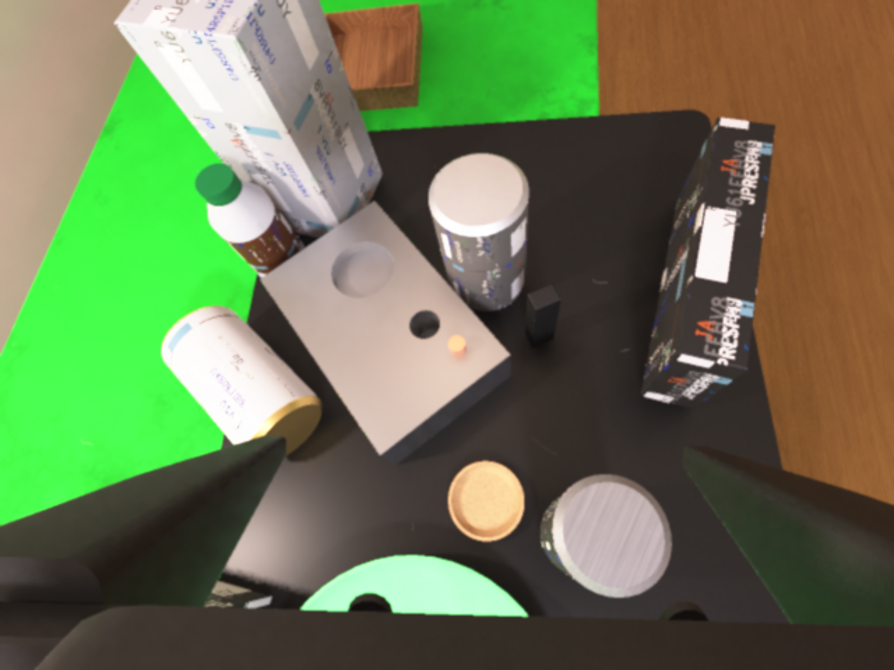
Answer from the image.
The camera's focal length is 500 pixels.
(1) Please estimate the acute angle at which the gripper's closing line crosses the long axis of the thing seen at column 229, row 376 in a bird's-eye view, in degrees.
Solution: approx. 42 degrees
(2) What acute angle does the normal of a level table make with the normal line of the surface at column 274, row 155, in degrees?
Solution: approx. 90 degrees
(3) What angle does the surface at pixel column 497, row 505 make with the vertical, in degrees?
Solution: approx. 90 degrees
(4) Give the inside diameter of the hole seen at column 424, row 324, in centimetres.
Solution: approx. 2.4 centimetres
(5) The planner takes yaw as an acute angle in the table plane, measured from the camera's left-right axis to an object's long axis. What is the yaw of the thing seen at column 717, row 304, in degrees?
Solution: approx. 72 degrees
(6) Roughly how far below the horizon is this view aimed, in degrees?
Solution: approx. 67 degrees
